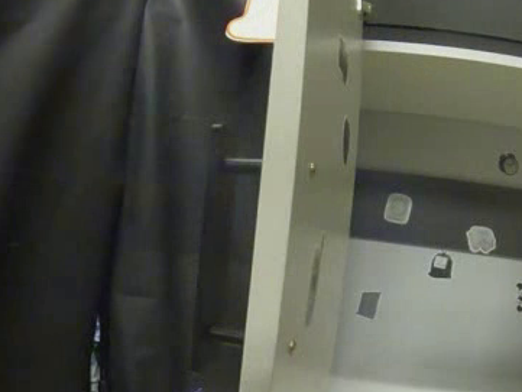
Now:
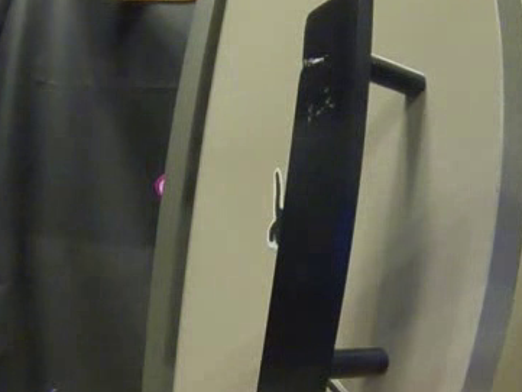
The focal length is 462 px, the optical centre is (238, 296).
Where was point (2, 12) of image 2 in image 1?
[134, 53]
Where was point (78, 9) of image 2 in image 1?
[202, 50]
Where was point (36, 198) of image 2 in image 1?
[182, 223]
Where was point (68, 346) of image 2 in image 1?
[210, 351]
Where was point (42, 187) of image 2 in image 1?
[187, 213]
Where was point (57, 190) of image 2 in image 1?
[200, 215]
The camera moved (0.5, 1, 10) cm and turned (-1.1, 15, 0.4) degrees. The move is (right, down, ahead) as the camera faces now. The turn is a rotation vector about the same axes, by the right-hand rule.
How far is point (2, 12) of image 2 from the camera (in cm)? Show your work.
In image 1: (134, 53)
Lens distortion: too large to triangulate
Depth ≈ 54.4 cm
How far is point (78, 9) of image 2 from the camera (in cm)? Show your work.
In image 1: (202, 50)
Lens distortion: too large to triangulate
Depth ≈ 60.4 cm
